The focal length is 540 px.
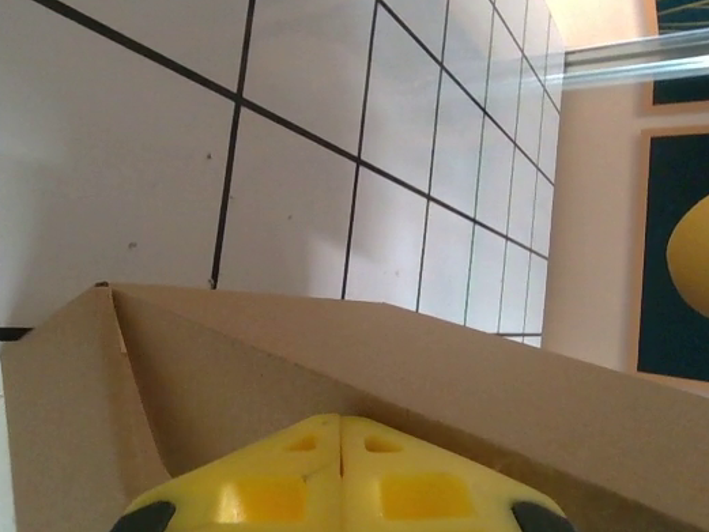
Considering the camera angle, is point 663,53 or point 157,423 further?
point 663,53

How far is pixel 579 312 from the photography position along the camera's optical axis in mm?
742

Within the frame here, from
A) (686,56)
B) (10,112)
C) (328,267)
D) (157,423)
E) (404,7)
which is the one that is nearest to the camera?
(157,423)

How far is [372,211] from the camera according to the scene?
1.073 feet

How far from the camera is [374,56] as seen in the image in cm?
31.8

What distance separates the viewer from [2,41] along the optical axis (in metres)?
0.144

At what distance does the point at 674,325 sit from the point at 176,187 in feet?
2.253

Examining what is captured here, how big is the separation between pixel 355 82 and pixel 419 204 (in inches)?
4.36

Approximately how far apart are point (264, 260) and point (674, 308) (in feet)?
2.072

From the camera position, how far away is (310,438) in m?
0.082

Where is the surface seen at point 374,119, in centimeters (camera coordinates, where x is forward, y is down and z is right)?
(32.3, -8.9, 1.2)

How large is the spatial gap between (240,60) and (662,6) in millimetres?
617

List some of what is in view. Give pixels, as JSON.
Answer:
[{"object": "cardboard panel", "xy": [505, 387]}]

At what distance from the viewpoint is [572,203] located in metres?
0.759

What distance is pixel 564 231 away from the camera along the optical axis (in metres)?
0.759

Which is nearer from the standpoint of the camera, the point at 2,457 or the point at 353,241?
the point at 2,457

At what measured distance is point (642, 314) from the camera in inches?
27.94

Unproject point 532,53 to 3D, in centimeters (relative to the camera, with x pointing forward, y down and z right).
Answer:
(61.1, -24.1, 20.2)
